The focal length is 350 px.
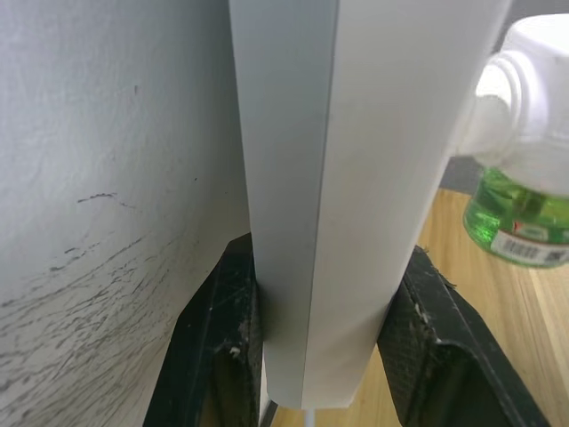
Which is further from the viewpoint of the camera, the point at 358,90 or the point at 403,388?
the point at 403,388

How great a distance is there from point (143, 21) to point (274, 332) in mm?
67

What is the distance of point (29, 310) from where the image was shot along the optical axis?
2.34 inches

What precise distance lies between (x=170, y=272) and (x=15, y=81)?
0.053 metres

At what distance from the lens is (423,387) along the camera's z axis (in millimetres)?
62

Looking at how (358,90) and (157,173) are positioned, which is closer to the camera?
(358,90)

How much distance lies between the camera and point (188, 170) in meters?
0.082

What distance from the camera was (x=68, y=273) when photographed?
6.4cm

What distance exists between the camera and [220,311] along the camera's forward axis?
63mm

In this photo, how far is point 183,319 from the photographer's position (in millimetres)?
64

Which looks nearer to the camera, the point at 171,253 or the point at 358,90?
the point at 358,90

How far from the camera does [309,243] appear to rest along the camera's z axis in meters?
0.058

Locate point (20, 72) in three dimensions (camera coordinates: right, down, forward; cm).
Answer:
(-3.7, -2.0, 4.9)

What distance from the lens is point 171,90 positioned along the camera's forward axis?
2.80 inches

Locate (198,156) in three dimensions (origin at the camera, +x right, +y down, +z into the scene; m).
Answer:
(-0.020, -0.013, 0.084)

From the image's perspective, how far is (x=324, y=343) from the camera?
7.7 centimetres

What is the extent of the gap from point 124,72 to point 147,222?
3.1 cm

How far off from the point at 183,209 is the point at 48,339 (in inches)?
1.47

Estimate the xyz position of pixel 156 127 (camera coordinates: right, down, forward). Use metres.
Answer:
(-0.026, -0.017, 0.070)
